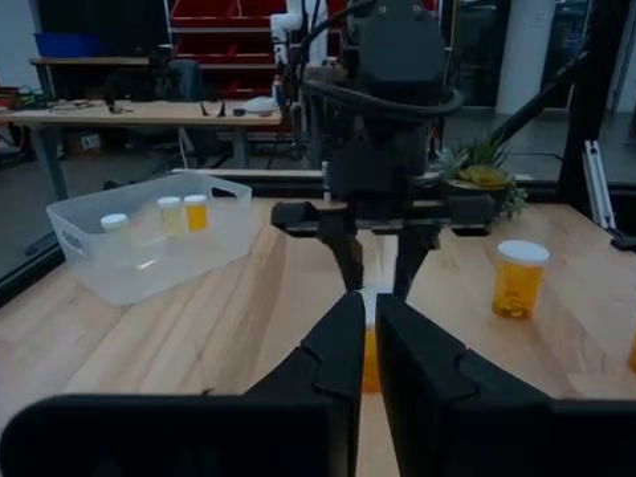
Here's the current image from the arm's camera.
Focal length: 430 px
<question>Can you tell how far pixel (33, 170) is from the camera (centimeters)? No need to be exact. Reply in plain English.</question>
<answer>Pixel (33, 170) sits 456 centimeters from the camera.</answer>
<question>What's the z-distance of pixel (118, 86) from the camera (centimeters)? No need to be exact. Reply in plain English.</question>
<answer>In this image, the depth of pixel (118, 86) is roughly 328 centimeters.</answer>
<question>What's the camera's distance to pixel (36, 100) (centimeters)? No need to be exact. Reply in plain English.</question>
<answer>From the lens, pixel (36, 100) is about 299 centimeters away.</answer>
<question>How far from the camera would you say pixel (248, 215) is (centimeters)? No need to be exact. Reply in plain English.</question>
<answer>Pixel (248, 215) sits 54 centimeters from the camera.</answer>
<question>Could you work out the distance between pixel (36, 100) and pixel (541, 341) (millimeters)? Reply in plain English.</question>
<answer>Pixel (541, 341) lies at a distance from pixel (36, 100) of about 3522 millimeters.</answer>
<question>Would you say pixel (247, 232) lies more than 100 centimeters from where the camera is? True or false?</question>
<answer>false</answer>
